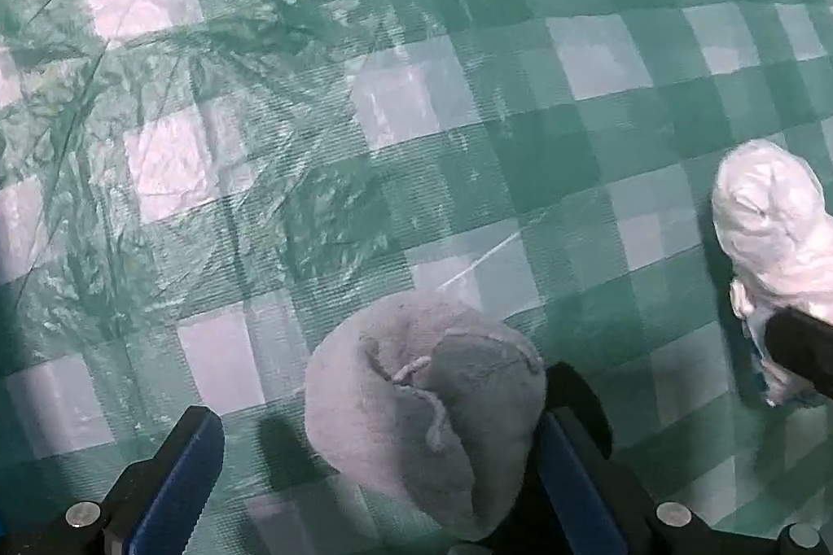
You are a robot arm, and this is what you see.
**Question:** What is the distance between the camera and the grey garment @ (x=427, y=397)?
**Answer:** 3.9 in.

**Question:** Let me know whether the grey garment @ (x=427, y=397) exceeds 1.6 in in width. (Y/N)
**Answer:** Y.

